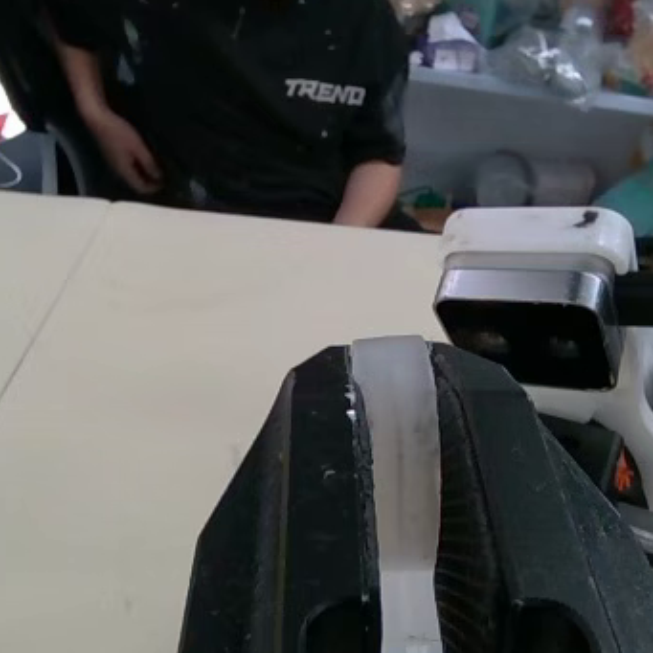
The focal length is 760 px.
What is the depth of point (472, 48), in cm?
150.6
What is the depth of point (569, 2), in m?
1.51
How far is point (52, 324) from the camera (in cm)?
50.9
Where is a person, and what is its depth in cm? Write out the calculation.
Position in the image: (257, 23)
Endpoints: (57, 52), (405, 34)
Size in pixels = √((405 - 57)² + (52 - 34)²) = 348 px
Real size ≈ 47.9 cm
Depth = focal length × real size / size in pixels = 760 × 47.9 / 348 = 104.6 cm
